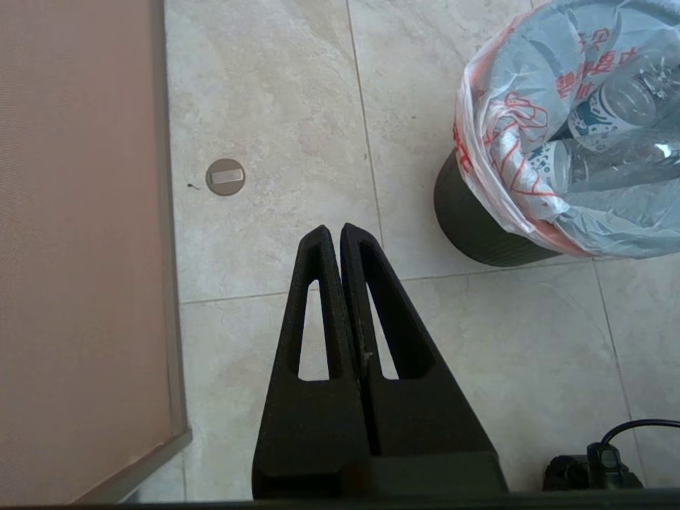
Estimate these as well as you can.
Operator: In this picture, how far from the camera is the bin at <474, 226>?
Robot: 58.6 centimeters
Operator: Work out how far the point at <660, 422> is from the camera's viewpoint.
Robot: 67.5 centimeters
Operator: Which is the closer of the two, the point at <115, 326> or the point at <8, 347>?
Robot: the point at <8, 347>
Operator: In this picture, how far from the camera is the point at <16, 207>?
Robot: 31.8 centimeters
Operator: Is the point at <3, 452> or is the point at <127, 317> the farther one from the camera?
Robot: the point at <127, 317>
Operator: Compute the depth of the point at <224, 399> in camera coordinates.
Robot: 60.5 centimeters
